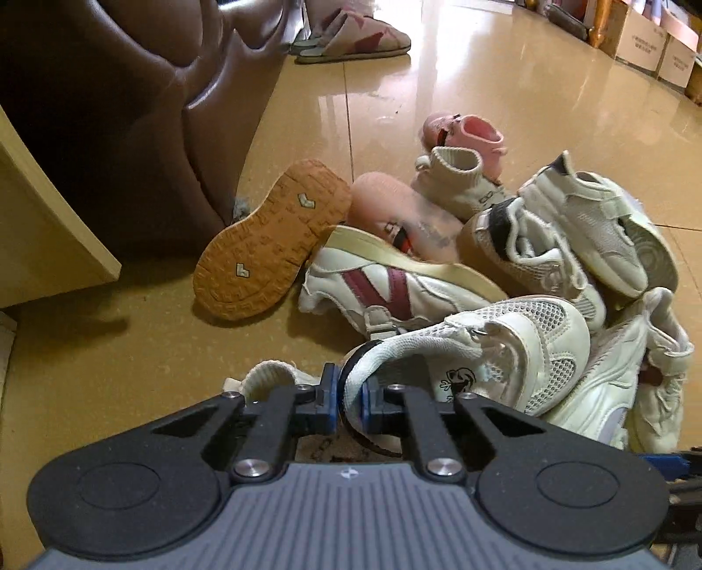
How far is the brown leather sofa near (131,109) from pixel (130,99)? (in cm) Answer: Roughly 0.9 centimeters.
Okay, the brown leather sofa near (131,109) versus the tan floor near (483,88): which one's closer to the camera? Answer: The brown leather sofa.
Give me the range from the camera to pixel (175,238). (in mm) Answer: Roughly 275 millimeters.
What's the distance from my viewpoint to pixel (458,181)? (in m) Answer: Roughly 0.272 meters.
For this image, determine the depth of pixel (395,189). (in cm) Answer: Roughly 27.8 centimeters.
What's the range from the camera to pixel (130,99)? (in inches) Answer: Roughly 6.3 inches.
